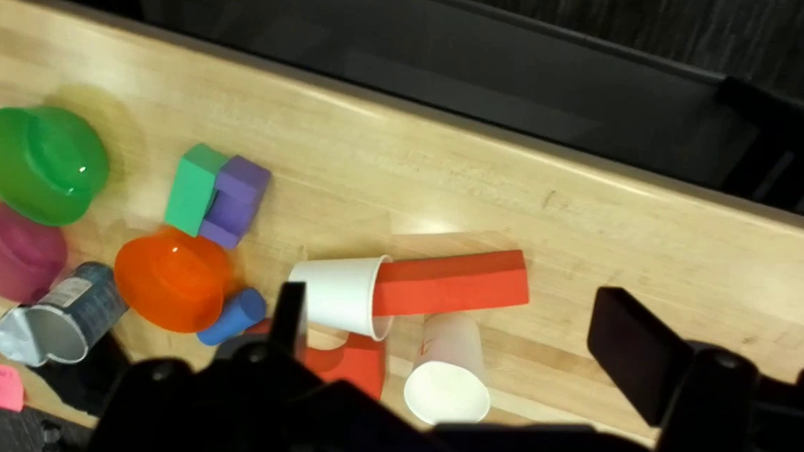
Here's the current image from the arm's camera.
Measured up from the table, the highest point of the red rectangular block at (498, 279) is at 50mm.
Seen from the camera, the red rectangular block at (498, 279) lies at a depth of 450mm.
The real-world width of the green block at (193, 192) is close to 39mm.
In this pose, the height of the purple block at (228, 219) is 40mm.
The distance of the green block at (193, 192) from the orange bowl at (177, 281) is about 148mm.
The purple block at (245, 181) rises 40mm from the table.
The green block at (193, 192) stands 39mm high.
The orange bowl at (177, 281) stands 46mm high.
